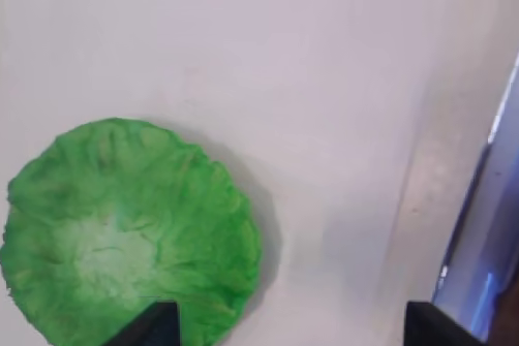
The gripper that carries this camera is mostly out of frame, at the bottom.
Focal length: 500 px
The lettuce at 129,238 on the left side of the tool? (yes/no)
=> yes
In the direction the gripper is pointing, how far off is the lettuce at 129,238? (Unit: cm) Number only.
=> 10.2
